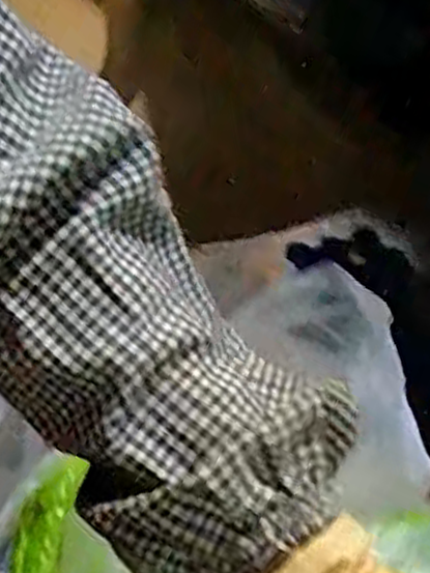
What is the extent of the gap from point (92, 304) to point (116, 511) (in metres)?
0.070

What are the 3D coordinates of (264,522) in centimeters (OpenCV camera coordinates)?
(1.6, 7.6, 26.9)

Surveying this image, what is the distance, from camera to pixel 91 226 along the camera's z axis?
0.282m

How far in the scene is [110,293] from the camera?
279 mm

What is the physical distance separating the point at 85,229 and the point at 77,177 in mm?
19

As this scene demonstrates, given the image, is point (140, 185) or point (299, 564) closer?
point (299, 564)

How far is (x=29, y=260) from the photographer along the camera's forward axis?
0.910ft

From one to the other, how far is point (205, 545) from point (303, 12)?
0.644 m

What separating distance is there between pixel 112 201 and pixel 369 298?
0.268m

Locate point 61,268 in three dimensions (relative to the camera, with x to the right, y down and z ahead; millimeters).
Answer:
(-53, -6, 279)

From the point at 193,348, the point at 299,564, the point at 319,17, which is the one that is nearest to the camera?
the point at 299,564

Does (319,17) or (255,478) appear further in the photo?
(319,17)

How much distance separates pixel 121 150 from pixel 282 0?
60.0 centimetres

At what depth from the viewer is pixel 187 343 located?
0.290 m

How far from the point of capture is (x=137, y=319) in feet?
0.922

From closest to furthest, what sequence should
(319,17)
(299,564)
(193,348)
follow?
(299,564), (193,348), (319,17)

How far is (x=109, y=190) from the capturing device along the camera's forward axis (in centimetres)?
28.7

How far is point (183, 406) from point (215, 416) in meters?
0.011

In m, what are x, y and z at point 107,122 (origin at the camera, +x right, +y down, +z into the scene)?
(-0.039, -0.059, 0.287)

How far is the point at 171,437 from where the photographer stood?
11.10 inches

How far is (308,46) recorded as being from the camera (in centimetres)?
80.7

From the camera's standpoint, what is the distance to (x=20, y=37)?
29.5 cm

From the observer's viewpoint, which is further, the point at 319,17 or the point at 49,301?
the point at 319,17
